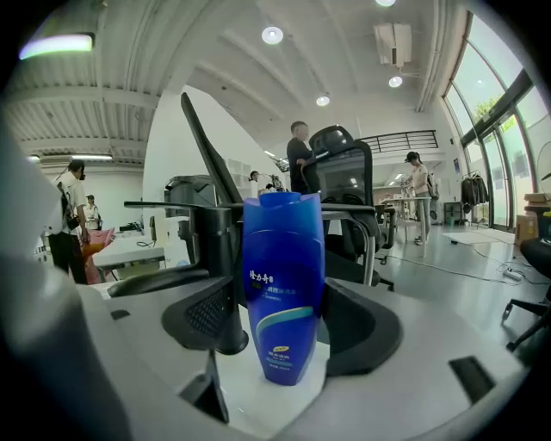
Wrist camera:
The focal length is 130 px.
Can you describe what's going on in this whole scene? A gripper in the foreground has a blue bottle between its dark pads, seen through a fisheye lens. Behind it is a bright, white-walled room with office chairs, tables and several people standing around. Tall windows line the right side, and round lights hang from the high ceiling.
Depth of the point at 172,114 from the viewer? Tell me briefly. Roughly 1.213 m from the viewpoint.
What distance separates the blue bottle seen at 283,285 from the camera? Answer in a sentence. It's 0.071 m away.
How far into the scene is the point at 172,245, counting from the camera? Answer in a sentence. That's 0.212 m.
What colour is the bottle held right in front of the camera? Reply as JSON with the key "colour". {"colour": "blue"}
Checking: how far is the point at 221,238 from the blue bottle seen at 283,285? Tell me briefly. Roughly 0.075 m in a straight line.
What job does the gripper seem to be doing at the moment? Gripping a plastic bottle
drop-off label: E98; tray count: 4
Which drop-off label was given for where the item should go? The drop-off label is E98.
